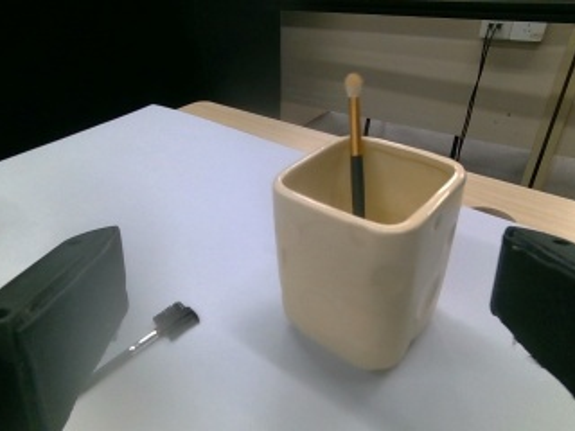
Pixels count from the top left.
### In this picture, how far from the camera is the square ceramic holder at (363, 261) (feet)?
0.6 ft

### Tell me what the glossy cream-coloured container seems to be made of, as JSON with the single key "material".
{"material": "ceramic"}

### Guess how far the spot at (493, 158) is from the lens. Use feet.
5.7 ft

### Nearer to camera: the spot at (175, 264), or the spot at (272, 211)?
the spot at (175, 264)

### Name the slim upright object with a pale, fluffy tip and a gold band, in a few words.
A makeup brush

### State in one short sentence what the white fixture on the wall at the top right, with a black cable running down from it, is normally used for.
It is used to supply electricity to plugged-in devices.

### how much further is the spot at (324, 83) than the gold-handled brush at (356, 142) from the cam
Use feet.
4.7 ft

